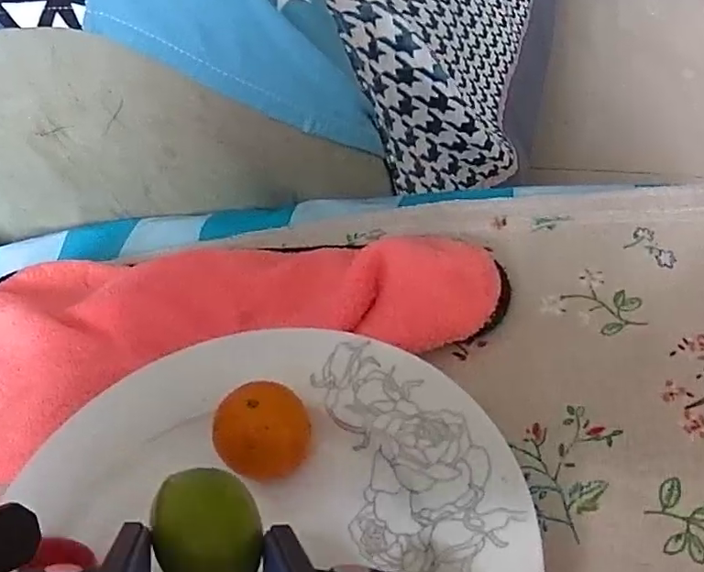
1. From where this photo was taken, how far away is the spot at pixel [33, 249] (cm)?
41
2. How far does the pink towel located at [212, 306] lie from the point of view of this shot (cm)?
28
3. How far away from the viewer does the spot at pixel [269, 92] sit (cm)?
31
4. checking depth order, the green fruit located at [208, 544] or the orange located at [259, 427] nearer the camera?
green fruit
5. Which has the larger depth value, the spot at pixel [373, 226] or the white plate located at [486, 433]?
spot at pixel [373, 226]
